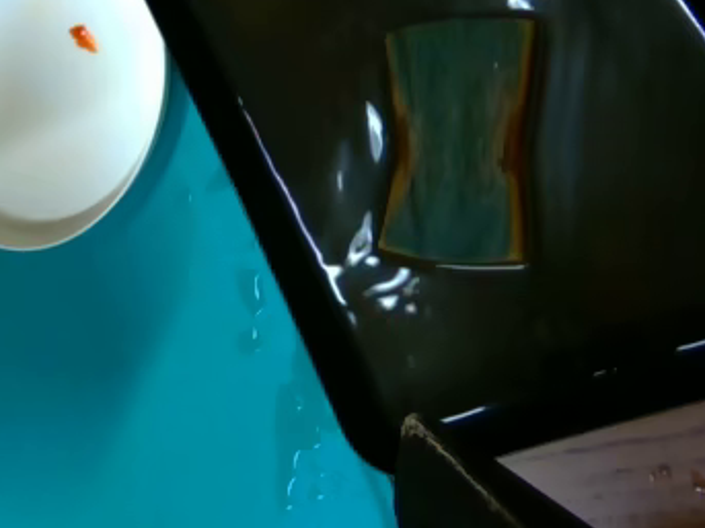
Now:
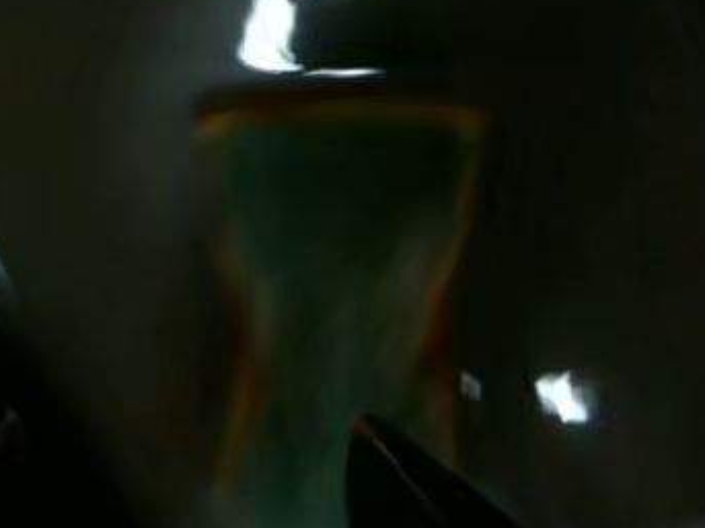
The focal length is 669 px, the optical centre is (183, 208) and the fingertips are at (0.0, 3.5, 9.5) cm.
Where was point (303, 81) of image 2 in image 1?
[442, 17]
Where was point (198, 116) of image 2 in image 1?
[383, 34]
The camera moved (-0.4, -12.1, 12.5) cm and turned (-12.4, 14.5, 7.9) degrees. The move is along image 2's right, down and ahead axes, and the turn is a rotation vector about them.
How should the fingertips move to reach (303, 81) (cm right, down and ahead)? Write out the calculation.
Same point in image 1: (442, 17)
Lens distortion: small
Corrected for the turn = (442, 17) rotated by (12.4, -14.5, -7.9) degrees = (237, -160)
Shift in y = -160 - 81 = -241 px
Pixels from centre = -160 - 208 = -368 px
Depth = (focal length * move down - pixels from centre * move ahead) / shift = (669 * (-12.1) - (-368) * 12.5) / (-241) = (-8094.9 - (-4600)) / (-241) = -3494.9 / (-241) = 14.5 cm
Right of the camera = (x - centre x) * depth / focal length = (303 - 183) * 14.5 / 669 = 2.6 cm
Down from the camera = (y - centre y) * depth / focal length = (81 - 208) * 14.5 / 669 = -2.8 cm
Offset = (right, down, depth) - fingertips = (2.6, -2.8, 14.5) - (0.0, 3.5, 9.5) = (2.6, -6.3, 5.0) cm
Between the fingers? no
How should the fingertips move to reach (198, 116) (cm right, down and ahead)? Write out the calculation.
Same point in image 1: (383, 34)
Lens distortion: small
Corrected for the turn = (383, 34) rotated by (12.4, -14.5, -7.9) degrees = (180, -138)
Shift in y = -138 - 116 = -254 px
Pixels from centre = -138 - 208 = -346 px
Depth = (focal length * move down - pixels from centre * move ahead) / shift = (669 * (-12.1) - (-346) * 12.5) / (-254) = (-8094.9 - (-4325)) / (-254) = -3769.9 / (-254) = 14.8 cm
Right of the camera = (x - centre x) * depth / focal length = (198 - 183) * 14.8 / 669 = 0.3 cm
Down from the camera = (y - centre y) * depth / focal length = (116 - 208) * 14.8 / 669 = -2.0 cm
Offset = (right, down, depth) - fingertips = (0.3, -2.0, 14.8) - (0.0, 3.5, 9.5) = (0.3, -5.5, 5.3) cm
Between the fingers? no
